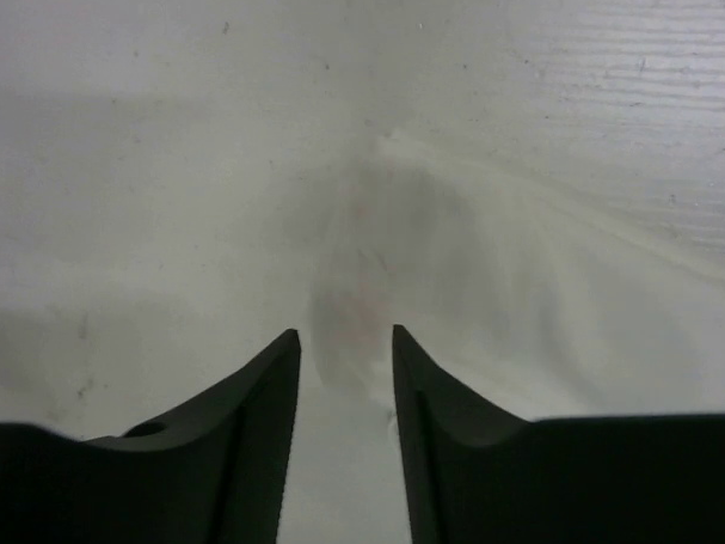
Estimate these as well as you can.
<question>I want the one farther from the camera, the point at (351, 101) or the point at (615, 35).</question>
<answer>the point at (351, 101)</answer>
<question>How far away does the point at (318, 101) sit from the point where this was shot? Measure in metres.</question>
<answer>0.207 m</answer>
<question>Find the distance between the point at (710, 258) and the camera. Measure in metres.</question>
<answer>0.170 m</answer>
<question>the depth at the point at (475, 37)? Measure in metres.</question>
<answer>0.180 m</answer>
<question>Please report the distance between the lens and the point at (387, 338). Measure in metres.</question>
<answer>0.221 m</answer>
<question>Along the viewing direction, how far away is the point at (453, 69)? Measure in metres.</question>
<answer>0.185 m</answer>
